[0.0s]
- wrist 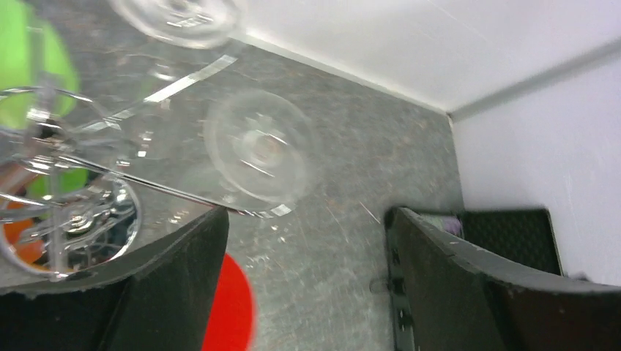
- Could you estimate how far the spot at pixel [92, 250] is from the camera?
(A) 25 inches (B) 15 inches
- B
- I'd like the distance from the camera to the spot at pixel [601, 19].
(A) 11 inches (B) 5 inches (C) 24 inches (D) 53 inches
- C
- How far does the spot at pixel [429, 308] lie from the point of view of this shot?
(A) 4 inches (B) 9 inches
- A
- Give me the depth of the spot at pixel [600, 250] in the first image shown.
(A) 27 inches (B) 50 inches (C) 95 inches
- A
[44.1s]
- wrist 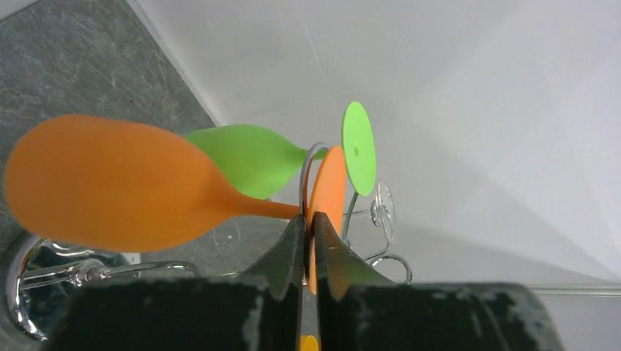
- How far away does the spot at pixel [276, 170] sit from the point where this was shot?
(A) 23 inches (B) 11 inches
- B
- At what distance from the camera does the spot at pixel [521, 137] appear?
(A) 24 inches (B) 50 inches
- A
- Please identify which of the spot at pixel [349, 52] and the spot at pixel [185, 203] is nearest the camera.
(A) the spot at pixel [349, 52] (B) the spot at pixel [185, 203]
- B
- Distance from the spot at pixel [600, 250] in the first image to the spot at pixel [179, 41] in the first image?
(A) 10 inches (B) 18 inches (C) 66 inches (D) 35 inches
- D
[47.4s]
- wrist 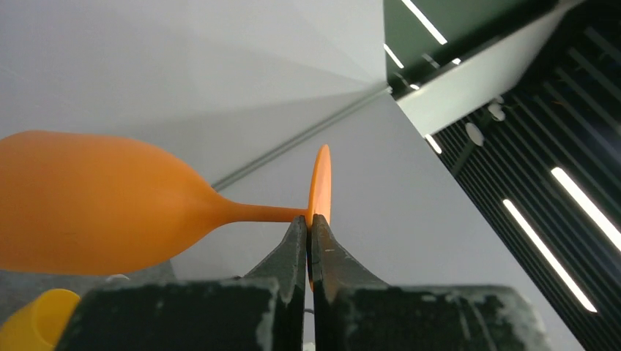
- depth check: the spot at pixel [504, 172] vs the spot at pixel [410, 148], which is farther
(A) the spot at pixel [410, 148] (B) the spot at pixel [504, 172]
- B
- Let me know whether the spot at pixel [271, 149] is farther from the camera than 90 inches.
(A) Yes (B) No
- B
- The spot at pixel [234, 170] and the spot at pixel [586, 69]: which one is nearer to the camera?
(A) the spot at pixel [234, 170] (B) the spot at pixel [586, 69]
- A
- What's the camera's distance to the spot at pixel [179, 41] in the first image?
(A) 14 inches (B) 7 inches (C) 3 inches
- B
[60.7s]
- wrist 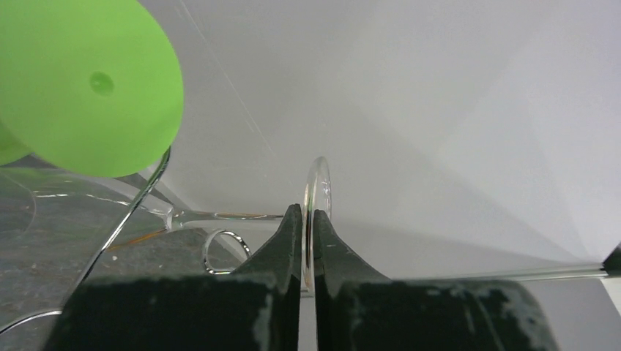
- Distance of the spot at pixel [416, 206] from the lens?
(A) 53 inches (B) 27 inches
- B
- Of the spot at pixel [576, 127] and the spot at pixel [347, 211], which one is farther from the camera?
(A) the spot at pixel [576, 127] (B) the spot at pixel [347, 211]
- B
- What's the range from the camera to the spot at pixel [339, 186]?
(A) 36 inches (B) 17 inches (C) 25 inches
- C
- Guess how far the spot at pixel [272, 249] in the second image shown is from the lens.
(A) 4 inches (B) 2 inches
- A
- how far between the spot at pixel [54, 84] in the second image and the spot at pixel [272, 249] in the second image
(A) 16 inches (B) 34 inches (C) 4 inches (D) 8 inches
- A
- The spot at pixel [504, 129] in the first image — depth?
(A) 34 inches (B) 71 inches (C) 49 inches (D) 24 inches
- A
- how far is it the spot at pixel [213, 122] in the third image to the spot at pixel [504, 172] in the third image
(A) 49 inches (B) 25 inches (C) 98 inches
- C
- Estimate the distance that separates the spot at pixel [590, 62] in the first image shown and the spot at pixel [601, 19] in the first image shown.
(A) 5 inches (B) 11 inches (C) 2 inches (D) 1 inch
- A
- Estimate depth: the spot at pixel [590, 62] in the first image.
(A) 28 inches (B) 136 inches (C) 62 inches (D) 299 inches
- A
